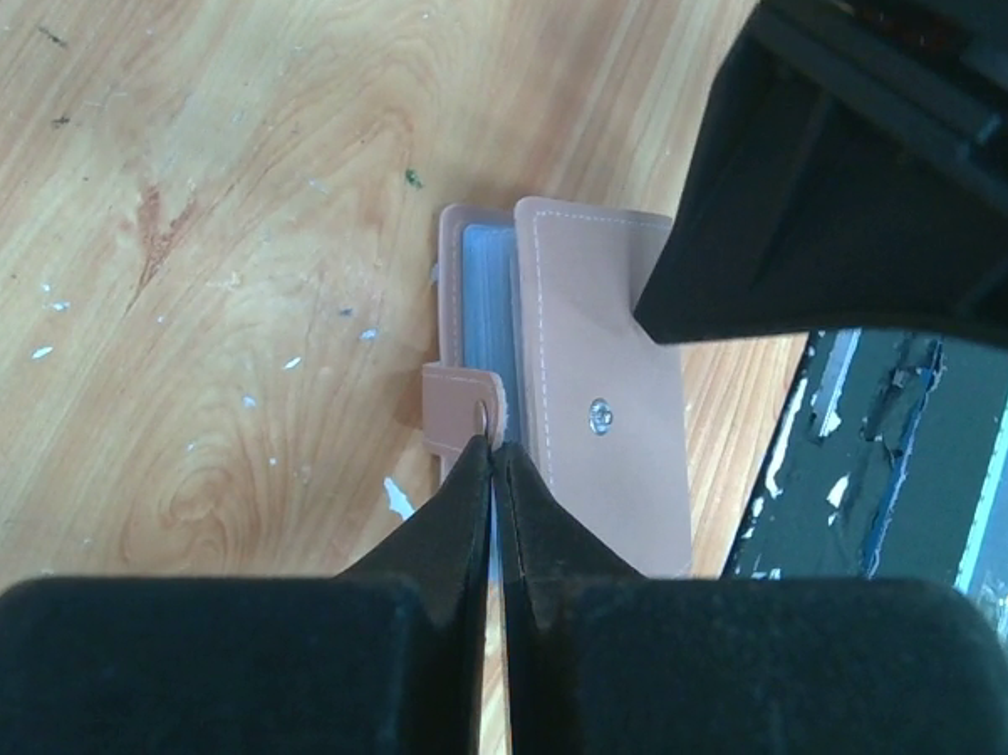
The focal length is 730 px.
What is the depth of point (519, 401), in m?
0.180
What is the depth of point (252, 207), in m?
0.179
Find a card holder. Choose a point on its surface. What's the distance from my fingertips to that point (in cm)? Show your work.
Where the fingertips would meet: pixel (499, 450), depth ≈ 14.9 cm
Card holder: pixel (596, 401), depth ≈ 18.1 cm
Ahead = object depth - fingertip depth = 18.1 - 14.9 = 3.2 cm
Right of the fingertips ≈ 2.4 cm
Down from the fingertips ≈ -0.8 cm
Distance = √(ahead² + right² + down²) = √(3.2² + 2.4² + (-0.8)²) = 4.1 cm
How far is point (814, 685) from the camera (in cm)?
3.1
